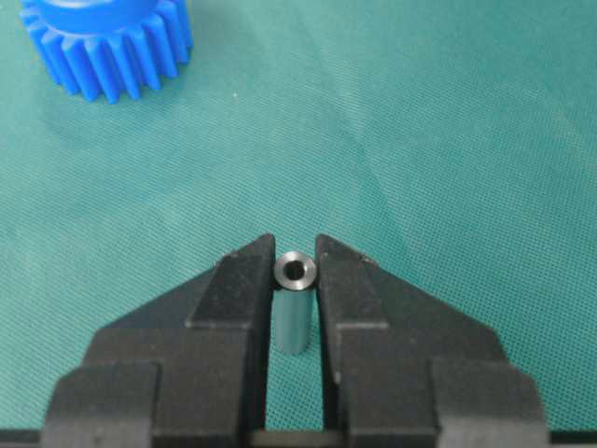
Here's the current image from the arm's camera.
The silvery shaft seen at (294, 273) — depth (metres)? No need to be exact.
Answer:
0.14 m.
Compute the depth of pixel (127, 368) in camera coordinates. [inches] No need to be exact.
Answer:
3 in.
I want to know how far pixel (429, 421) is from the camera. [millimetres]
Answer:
78 mm.
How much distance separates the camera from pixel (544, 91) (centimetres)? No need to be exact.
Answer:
25 cm.
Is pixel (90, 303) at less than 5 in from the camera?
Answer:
No.
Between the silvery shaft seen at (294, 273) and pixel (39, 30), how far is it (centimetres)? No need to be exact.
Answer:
16 cm.
